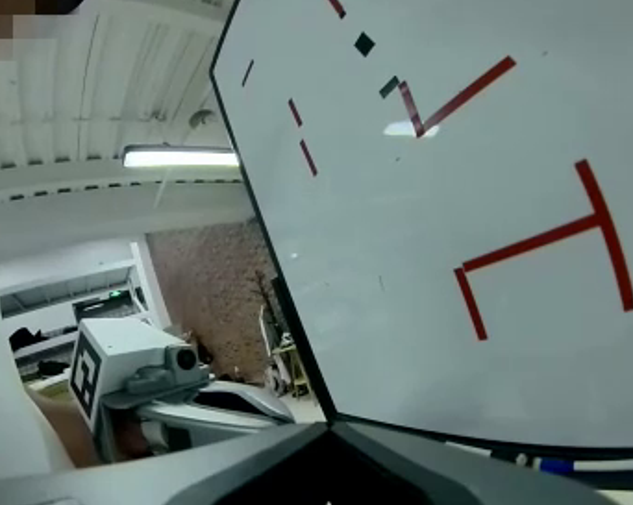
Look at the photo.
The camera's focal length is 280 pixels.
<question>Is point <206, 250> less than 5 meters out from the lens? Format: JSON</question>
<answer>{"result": true}</answer>
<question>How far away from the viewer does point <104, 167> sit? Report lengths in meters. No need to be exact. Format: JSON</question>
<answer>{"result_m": 2.0}</answer>
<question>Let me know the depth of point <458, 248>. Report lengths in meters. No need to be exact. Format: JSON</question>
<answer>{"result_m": 0.3}</answer>
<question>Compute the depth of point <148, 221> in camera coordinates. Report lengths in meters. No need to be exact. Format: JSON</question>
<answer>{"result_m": 2.5}</answer>
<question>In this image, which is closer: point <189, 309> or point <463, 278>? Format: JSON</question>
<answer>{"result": "point <463, 278>"}</answer>
